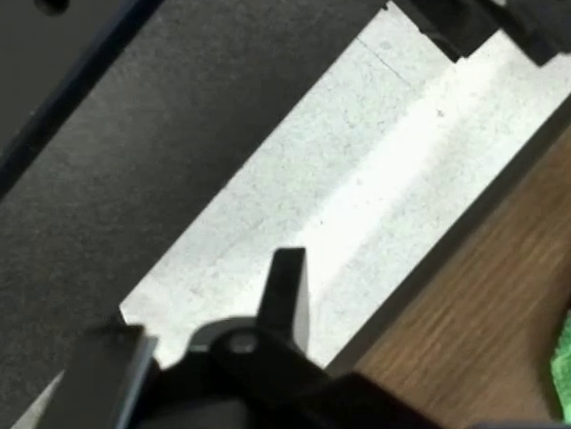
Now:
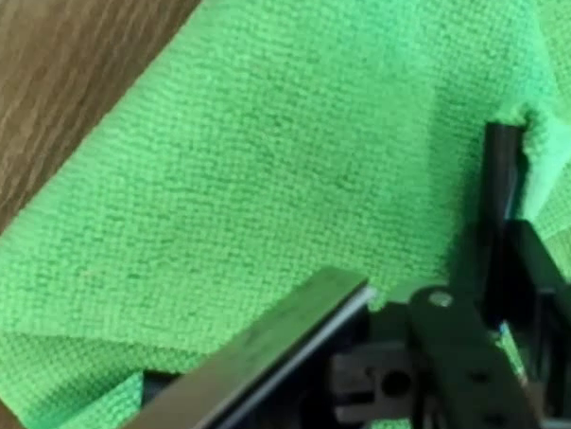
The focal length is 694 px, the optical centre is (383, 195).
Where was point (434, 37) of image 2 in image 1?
out of view
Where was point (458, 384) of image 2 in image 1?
on the gripper
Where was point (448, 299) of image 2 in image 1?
on the gripper
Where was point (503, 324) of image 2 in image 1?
on the gripper
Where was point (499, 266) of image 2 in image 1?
on the gripper
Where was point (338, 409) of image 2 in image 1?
on the gripper
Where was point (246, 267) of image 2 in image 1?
out of view
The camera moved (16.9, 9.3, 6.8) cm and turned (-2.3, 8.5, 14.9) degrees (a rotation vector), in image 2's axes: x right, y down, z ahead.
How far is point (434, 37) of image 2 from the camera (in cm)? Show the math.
Same point in image 1: out of view, so can't triangulate
Estimated depth: about 16.7 cm
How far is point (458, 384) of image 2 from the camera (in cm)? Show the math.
Same point in image 1: it moves with the camera, so can't triangulate
Estimated depth: about 9.8 cm
